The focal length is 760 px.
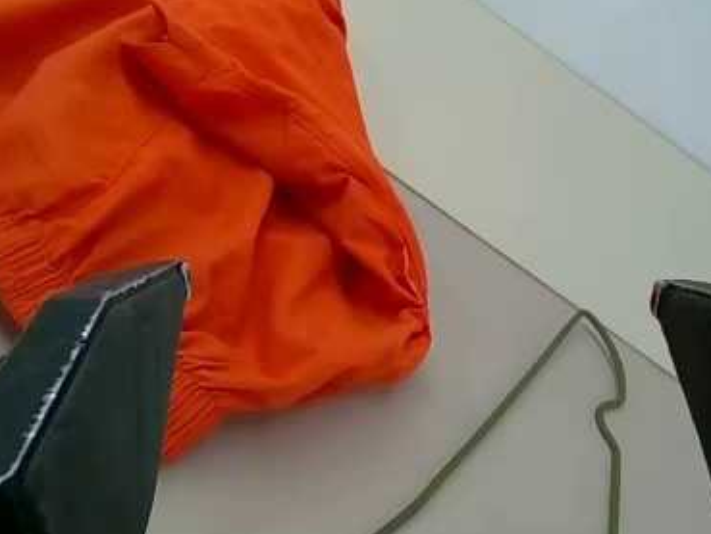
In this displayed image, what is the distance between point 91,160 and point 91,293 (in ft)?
0.658

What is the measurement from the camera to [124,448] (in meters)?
0.077

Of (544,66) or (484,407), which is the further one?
(544,66)

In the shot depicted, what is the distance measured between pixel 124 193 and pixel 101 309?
0.650ft

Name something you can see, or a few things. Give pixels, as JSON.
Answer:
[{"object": "hanger", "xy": [540, 434]}]

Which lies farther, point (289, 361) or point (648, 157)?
point (648, 157)

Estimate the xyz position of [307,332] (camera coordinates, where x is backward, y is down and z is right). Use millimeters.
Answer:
(-285, 24, -18)

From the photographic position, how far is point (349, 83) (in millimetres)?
376

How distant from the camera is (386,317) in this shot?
12.30 inches

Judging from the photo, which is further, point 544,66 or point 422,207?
point 544,66

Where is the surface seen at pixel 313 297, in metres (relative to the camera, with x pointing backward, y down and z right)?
(-0.301, 0.012, -0.016)

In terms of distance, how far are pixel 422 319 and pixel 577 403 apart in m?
0.111

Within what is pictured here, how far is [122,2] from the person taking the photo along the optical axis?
1.087ft

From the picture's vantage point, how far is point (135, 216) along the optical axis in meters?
0.268

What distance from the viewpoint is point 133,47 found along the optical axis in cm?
29.1

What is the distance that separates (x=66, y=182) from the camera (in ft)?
0.839

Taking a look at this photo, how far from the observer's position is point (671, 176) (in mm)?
657

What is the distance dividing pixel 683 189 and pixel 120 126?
1.728 feet
